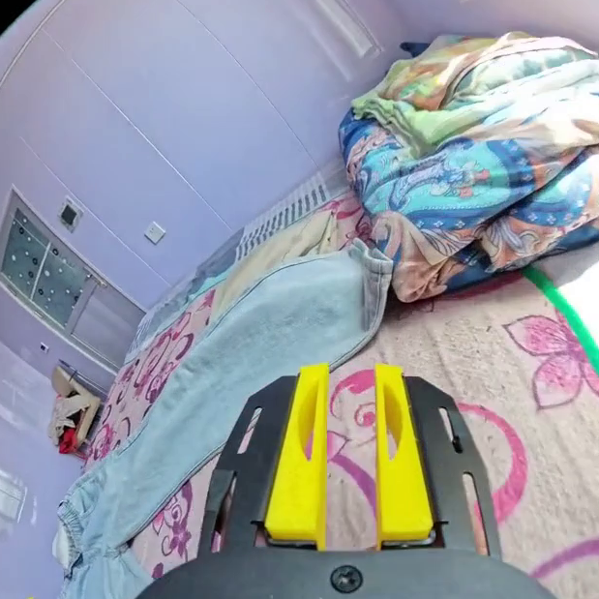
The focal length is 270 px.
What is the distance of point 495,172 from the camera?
0.21 m

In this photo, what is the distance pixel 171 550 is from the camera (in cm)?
27.4

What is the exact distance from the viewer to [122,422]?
74.4cm

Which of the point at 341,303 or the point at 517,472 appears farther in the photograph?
the point at 341,303

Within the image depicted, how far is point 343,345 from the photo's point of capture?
34.1cm

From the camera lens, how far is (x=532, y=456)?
0.410 feet

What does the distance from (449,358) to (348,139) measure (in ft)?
2.45

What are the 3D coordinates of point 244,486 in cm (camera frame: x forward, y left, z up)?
(6.1, 1.7, -4.8)

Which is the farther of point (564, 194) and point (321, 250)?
point (321, 250)

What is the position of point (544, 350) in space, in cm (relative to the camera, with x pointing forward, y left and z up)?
(17.4, -21.2, -3.2)

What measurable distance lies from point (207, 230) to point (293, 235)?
0.99 meters

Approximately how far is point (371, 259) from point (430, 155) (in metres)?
0.18

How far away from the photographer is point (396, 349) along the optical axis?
28.2 centimetres

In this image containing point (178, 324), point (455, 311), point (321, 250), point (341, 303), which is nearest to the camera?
point (455, 311)

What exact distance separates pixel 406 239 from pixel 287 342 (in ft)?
0.68

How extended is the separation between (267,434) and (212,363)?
363mm

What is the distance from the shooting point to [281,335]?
38.8cm

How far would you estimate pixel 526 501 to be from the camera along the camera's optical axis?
10.5 centimetres

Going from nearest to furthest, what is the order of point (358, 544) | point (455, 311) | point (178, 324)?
1. point (358, 544)
2. point (455, 311)
3. point (178, 324)

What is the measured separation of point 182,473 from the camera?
14.14 inches

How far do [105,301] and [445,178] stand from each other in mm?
1975

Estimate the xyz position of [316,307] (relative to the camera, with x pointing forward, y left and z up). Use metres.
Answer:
(0.386, -0.024, -0.010)

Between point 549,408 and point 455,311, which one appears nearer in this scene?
point 549,408
